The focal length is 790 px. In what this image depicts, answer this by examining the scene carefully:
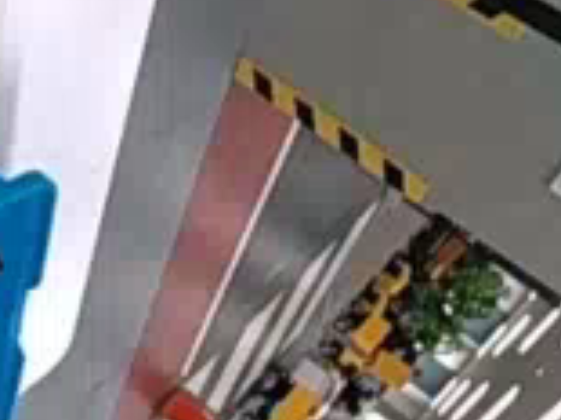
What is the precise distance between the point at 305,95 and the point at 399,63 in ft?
1.16

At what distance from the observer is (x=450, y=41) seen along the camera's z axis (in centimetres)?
242.1

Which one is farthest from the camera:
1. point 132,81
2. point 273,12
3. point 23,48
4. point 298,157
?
point 298,157

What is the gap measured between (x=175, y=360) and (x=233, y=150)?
72.75 inches

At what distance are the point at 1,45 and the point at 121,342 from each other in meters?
3.38

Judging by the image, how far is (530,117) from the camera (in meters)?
2.39

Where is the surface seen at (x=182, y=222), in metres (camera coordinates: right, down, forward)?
(-0.433, 0.058, 3.406)

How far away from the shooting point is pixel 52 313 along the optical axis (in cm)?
78.5

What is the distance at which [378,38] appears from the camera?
2.52 meters

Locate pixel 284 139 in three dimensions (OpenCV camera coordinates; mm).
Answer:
(5, -336, 3876)

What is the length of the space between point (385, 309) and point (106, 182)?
9.73 metres

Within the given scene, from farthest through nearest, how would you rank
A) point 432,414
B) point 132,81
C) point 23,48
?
point 432,414 > point 132,81 > point 23,48

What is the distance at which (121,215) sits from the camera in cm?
283.7

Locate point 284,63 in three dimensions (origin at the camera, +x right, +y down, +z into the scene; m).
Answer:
(0.002, -0.488, 2.712)

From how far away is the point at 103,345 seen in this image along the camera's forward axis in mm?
3527

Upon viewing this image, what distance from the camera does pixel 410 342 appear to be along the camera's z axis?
34.068ft

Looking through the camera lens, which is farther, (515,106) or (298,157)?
(298,157)

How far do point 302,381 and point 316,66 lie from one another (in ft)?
21.85

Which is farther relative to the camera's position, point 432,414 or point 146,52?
point 432,414

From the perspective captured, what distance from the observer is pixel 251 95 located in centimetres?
332.4

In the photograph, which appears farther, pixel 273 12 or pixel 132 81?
pixel 273 12

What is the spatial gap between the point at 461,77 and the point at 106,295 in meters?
1.64

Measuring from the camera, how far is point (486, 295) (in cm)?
1004.0
